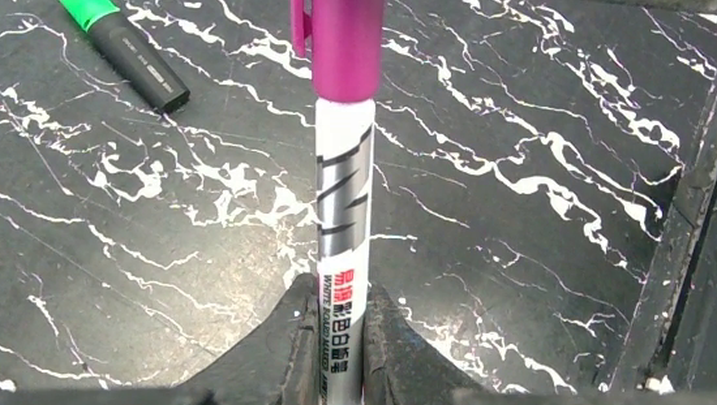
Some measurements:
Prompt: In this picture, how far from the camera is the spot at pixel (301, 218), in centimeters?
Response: Somewhere near 36 centimeters.

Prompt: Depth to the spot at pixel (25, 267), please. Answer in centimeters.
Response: Roughly 31 centimeters.

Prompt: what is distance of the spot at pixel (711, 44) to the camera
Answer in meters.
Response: It's about 0.51 meters away.

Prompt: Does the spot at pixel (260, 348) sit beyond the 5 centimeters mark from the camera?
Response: Yes

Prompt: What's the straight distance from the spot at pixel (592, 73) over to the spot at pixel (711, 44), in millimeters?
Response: Just about 137 millimeters.

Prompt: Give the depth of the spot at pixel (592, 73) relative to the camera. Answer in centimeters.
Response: Roughly 46 centimeters from the viewpoint.

